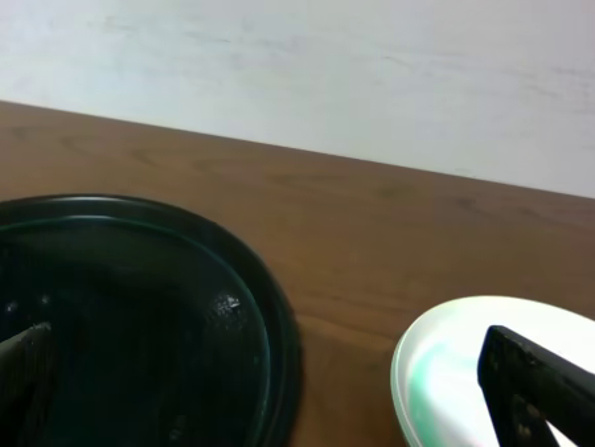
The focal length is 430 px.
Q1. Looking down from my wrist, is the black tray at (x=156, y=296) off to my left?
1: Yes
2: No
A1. 1

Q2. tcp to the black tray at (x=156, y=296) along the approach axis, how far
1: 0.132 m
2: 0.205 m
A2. 2

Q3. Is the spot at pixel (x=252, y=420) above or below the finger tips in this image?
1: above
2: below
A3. 2

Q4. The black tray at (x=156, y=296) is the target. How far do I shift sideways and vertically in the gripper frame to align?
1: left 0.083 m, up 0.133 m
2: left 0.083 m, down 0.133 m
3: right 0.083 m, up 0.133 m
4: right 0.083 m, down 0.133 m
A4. 2

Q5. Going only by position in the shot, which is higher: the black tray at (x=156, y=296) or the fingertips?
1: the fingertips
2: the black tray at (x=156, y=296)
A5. 2

